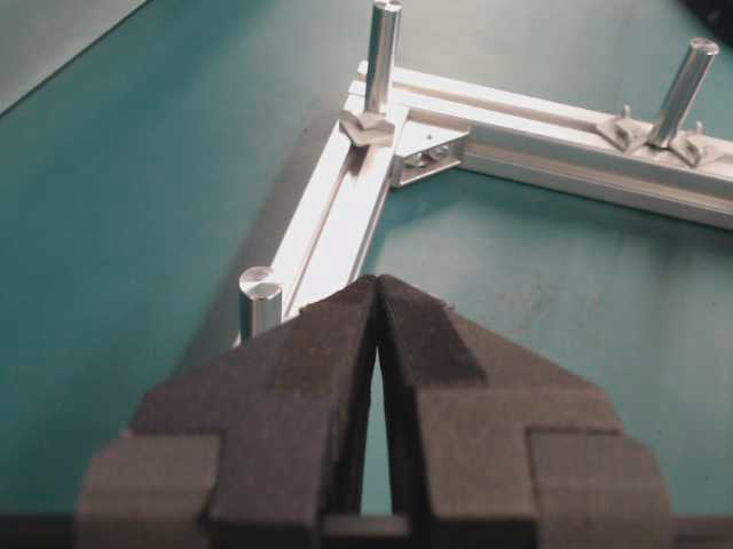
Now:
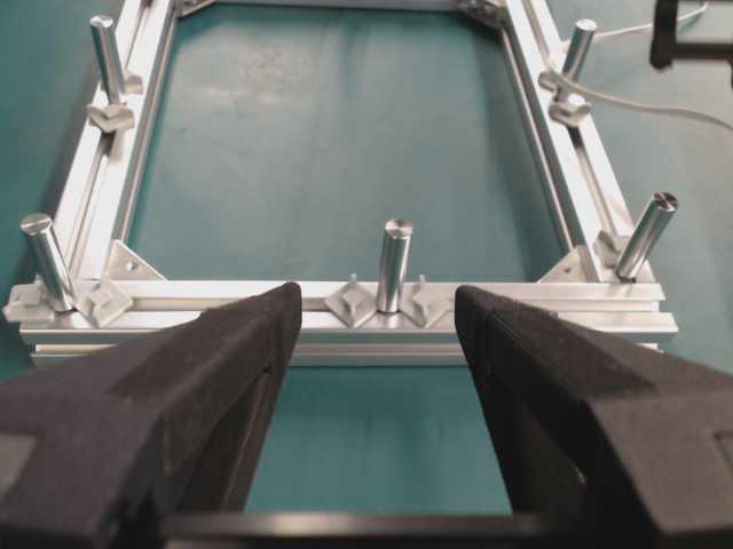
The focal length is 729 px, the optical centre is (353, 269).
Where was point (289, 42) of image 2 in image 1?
[559, 267]
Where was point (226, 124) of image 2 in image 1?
hidden
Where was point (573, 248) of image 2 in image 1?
out of view
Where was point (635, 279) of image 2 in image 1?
out of view
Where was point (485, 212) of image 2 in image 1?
out of view
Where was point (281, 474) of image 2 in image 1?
out of view
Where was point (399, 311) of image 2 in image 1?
out of view
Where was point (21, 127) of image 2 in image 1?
[103, 360]
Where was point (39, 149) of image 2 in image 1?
[118, 417]
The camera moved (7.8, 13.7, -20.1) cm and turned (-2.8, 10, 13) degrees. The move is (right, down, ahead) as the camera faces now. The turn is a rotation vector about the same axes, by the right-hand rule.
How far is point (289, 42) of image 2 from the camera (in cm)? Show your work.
Match in image 1: (559, 267)
Lens distortion: small
Corrected for the turn = (559, 267) rotated by (2.8, -10, -13) degrees = (419, 201)
Parallax in y = 201 - 42 = 159 px
Pixels from centre = 201 - 269 = -68 px
Depth = (focal length * move down - pixels from centre * move ahead) / parallax = (729 * 13.7 - (-68) * (-20.1)) / 159 = (9987.3 - 1366.8) / 159 = 8620.5 / 159 = 54.2 cm
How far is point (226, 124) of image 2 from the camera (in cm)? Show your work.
Match in image 1: hidden, so can't triangulate
Depth by eye: about 47.2 cm
